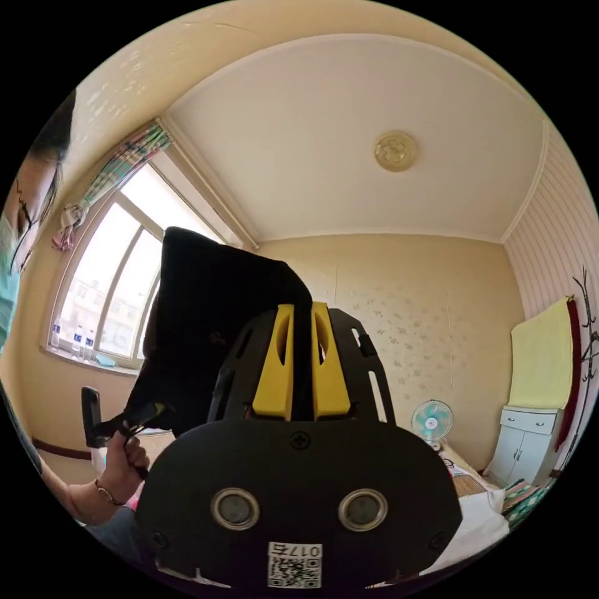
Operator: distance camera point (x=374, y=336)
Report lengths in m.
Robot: around 1.90 metres
